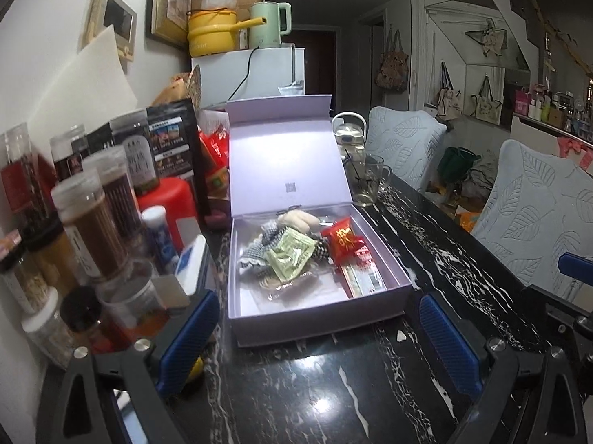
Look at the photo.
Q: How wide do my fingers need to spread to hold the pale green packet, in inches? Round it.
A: 3 inches
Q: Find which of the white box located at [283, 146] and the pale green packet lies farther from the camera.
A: the white box
